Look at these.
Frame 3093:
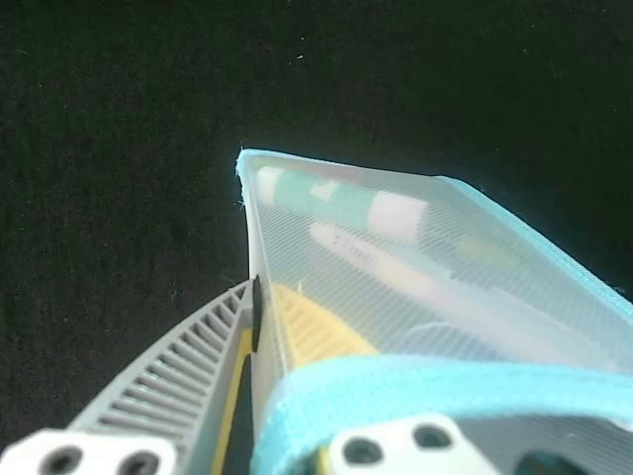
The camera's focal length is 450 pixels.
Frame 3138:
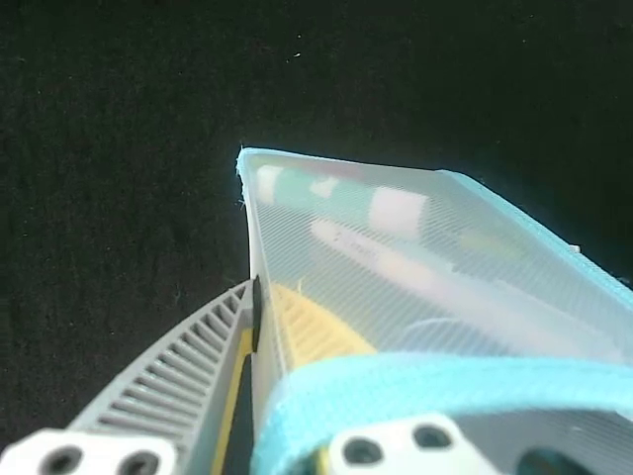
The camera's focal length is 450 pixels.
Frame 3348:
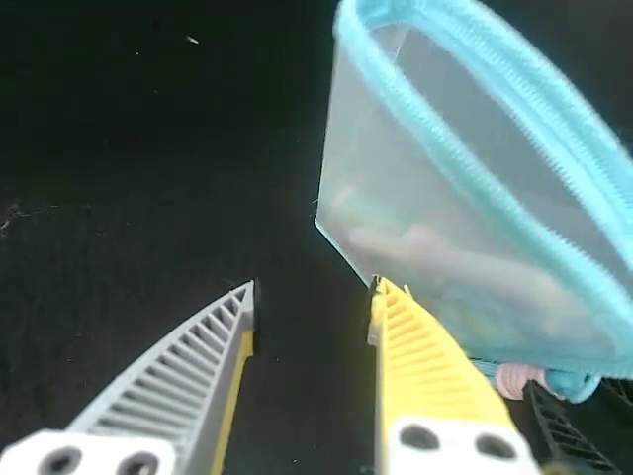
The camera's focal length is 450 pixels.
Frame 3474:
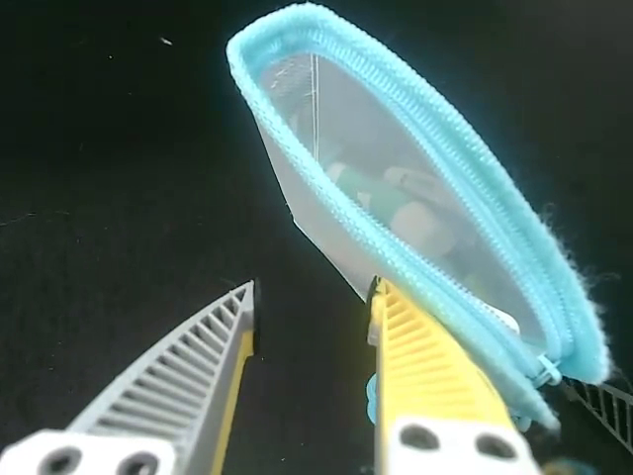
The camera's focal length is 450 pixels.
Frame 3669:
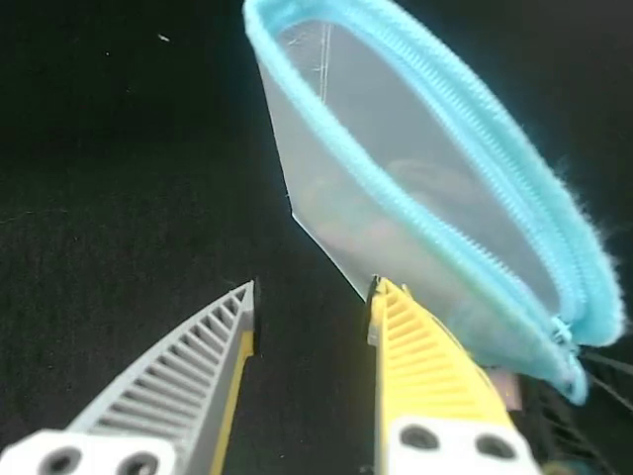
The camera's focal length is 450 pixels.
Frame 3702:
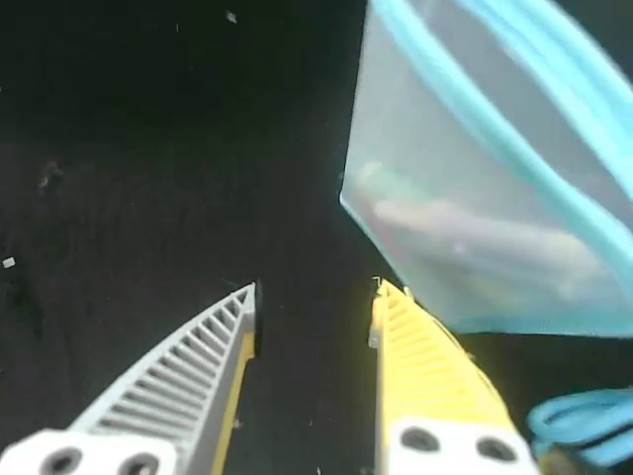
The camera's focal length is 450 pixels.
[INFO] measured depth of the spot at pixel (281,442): 275 mm.
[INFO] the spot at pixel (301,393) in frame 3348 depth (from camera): 286 mm.
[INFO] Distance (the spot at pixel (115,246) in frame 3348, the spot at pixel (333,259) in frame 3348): 152 mm.
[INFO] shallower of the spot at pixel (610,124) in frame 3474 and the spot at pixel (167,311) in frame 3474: The spot at pixel (167,311) in frame 3474.
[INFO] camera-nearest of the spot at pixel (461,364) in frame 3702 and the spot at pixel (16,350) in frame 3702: The spot at pixel (461,364) in frame 3702.
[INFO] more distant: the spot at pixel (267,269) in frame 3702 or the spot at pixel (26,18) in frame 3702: The spot at pixel (26,18) in frame 3702.
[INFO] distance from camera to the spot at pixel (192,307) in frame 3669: 301 mm.
